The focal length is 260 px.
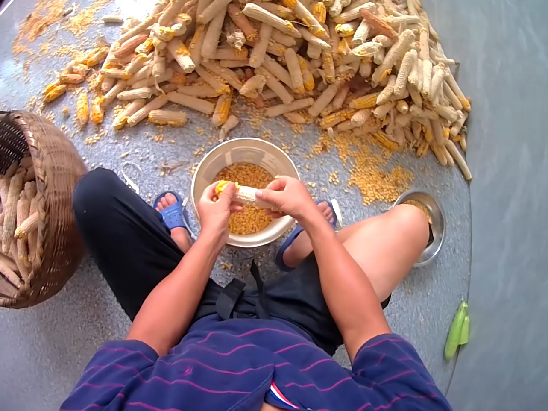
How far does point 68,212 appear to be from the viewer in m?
0.45

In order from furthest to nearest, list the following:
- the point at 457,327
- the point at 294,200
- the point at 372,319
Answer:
the point at 457,327 > the point at 294,200 > the point at 372,319

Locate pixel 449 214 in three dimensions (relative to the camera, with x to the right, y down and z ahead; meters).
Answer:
(0.783, 0.038, 0.984)

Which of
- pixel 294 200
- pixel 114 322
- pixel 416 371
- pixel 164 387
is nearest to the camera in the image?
pixel 164 387

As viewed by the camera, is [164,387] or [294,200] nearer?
[164,387]

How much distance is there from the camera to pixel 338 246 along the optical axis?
444 mm

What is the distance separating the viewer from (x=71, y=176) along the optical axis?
466mm

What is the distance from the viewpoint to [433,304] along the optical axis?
95.4 centimetres

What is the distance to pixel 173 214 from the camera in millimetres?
726

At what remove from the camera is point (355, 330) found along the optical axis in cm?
37.2

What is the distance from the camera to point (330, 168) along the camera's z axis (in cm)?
89.0

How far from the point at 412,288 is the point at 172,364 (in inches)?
38.73

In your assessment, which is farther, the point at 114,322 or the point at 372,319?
the point at 114,322

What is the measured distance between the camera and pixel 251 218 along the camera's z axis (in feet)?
2.56

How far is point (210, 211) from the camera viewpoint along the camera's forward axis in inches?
19.80

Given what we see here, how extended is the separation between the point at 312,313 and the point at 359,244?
0.525 ft

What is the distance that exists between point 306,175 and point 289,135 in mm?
147

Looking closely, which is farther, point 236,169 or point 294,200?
point 236,169

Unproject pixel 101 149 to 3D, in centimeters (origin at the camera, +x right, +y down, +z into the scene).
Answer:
(-59.9, -19.7, 76.2)

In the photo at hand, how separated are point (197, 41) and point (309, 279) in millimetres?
712

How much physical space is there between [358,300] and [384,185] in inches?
25.04

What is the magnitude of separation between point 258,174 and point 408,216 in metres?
0.48

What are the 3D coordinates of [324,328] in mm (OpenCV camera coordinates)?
(98, 235, 459)
